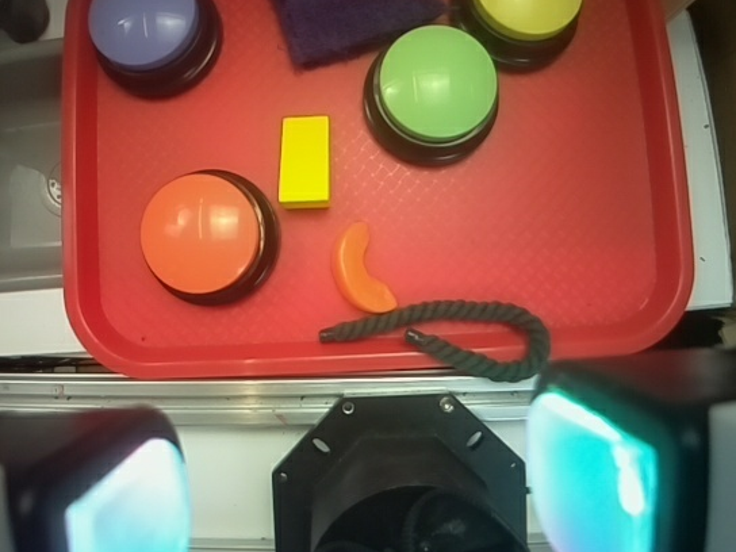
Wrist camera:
Between the point at (575, 167) and the orange button at (206, 233), what's the distance?
[A] 122 millimetres
[B] 250 millimetres
B
Find the depth of the crescent at (361, 272).
[A] 170 millimetres
[B] 290 millimetres
B
how far between the point at (322, 218) and the crescent at (361, 272)
[A] 91 millimetres
[B] 64 millimetres
[C] 129 millimetres
[D] 45 millimetres
D
How far from the camera would you say the orange button at (206, 233) is?
[A] 1595 millimetres
[B] 268 millimetres
[C] 485 millimetres
[D] 880 millimetres
B
